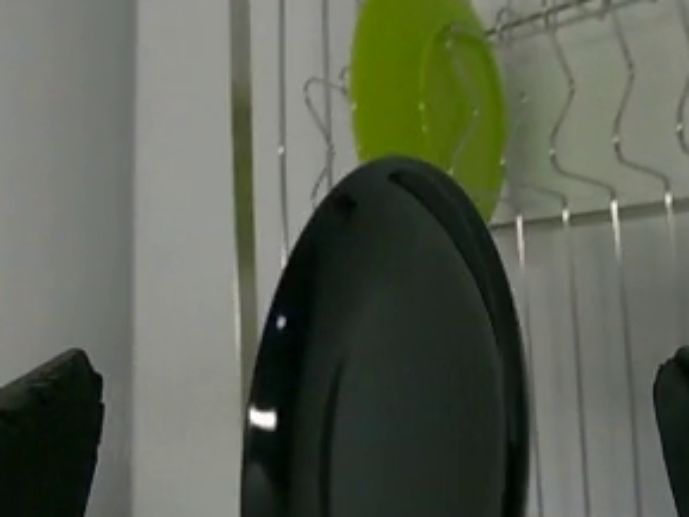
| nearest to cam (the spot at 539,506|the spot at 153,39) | The spot at 539,506 |
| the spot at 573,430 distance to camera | 47.3 centimeters |
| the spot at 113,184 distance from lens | 99.2 centimeters |
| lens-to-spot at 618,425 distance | 45.2 centimeters |
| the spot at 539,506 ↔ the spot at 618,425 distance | 6.7 centimeters |
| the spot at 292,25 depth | 67.4 centimeters |
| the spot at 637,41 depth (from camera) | 44.3 centimeters |
